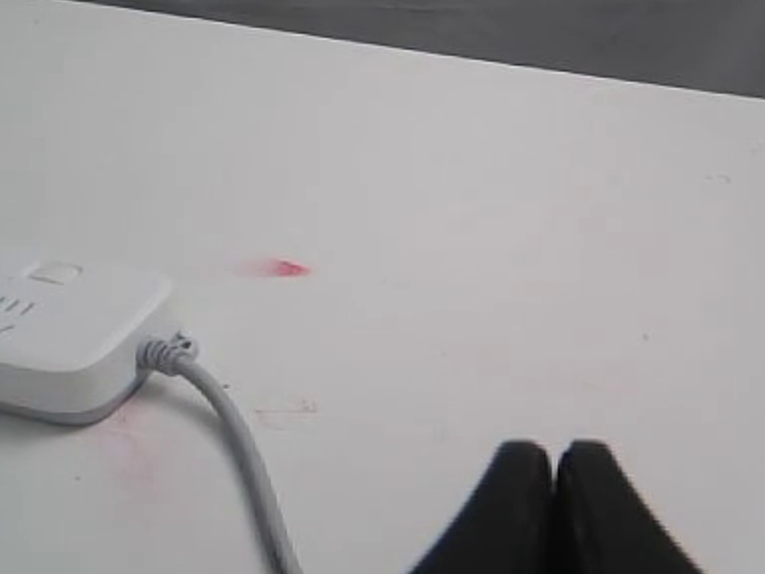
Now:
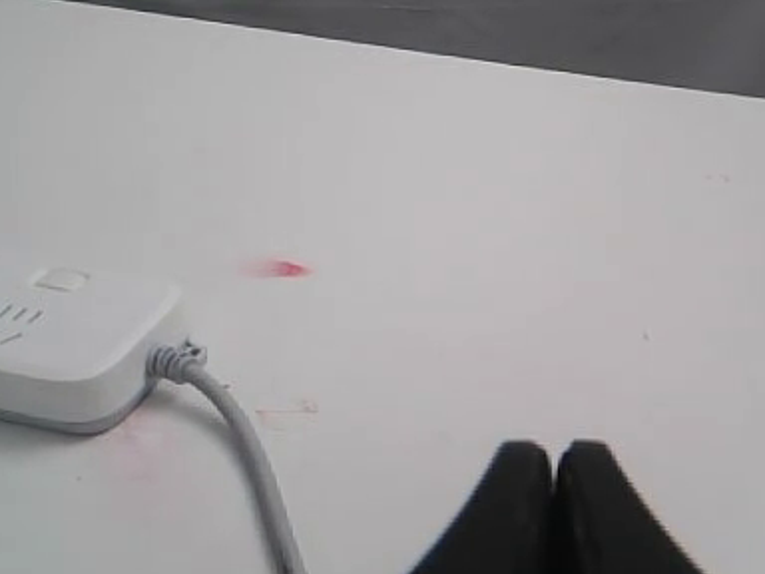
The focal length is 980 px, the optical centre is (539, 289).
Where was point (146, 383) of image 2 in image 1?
[137, 375]
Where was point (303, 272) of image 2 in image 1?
[301, 271]
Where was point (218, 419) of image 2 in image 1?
[209, 412]
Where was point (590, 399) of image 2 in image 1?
[587, 396]
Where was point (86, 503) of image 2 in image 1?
[77, 496]
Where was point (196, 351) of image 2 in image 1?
[187, 344]
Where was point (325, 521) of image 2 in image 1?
[318, 516]
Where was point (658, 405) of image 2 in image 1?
[655, 402]
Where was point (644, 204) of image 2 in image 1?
[643, 201]
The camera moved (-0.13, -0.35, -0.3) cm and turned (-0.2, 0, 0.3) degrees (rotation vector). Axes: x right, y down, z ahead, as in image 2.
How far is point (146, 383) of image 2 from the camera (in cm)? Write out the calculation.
In image 1: (137, 375)
Lens distortion: small
Without the rotation = (137, 375) rotated by (0.2, 0, -0.3) degrees = (138, 374)
Disparity in y = 374 - 383 = -9 px, too small to triangulate
Depth by eye ≈ 39.4 cm
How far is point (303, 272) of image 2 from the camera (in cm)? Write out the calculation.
In image 1: (301, 271)
Lens distortion: small
Without the rotation = (301, 271) rotated by (0.2, 0, -0.3) degrees = (301, 269)
Disparity in y = 269 - 272 = -3 px, too small to triangulate
Depth by eye ≈ 47.1 cm
